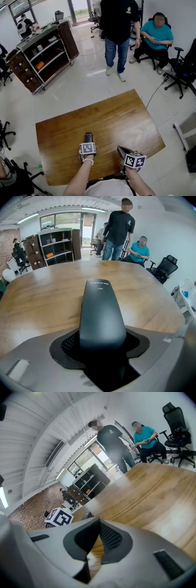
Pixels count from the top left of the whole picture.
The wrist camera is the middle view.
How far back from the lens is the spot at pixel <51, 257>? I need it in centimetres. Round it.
The spot at pixel <51, 257> sits about 89 centimetres away.

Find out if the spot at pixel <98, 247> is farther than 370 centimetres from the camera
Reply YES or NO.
NO.

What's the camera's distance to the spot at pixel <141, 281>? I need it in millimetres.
Roughly 228 millimetres from the viewpoint.

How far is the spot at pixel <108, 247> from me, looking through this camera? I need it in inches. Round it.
That's 34 inches.

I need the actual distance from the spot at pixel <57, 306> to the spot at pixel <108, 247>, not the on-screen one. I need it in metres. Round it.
~1.16 metres

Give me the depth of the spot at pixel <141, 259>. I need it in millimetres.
The depth is 1119 millimetres.

